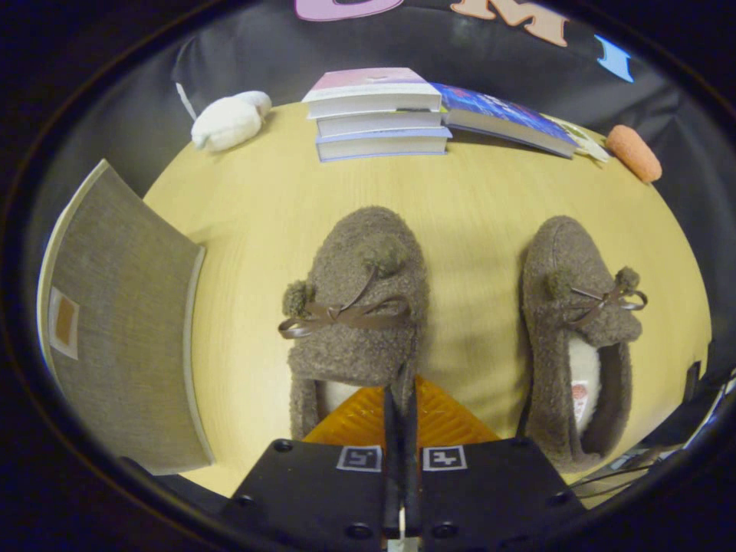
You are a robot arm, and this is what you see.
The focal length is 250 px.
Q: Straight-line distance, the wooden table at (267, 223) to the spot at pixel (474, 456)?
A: 0.267 meters
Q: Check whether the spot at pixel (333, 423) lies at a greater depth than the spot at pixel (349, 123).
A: No
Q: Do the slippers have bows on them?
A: Yes, each slipper has a brown bow on top.
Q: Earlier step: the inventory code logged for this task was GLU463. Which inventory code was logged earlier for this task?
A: The inventory code logged earlier was GLU463.
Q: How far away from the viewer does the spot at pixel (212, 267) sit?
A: The spot at pixel (212, 267) sits about 0.223 meters away.
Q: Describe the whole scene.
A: A pair of fuzzy brown slippers with bows and pom-poms sits on a light wooden table, with a gripper reaching in over the left one. Behind them are some books, a white soft toy and an orange rounded object, and a grey fabric-covered item stands on the left. Colourful letters are fixed to a dark backdrop at the back.
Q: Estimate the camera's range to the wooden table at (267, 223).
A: It's roughly 0.244 meters from the lens.
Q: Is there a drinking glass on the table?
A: No, there is no drinking glass on the table.
